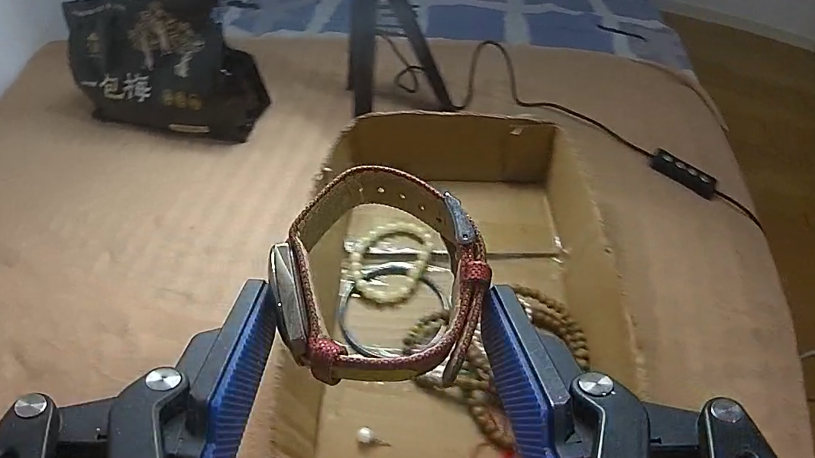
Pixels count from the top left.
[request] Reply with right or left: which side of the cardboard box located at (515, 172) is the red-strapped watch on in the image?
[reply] Left
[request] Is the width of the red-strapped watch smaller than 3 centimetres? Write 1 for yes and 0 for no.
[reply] 0
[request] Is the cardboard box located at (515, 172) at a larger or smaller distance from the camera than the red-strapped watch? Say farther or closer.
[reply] Farther
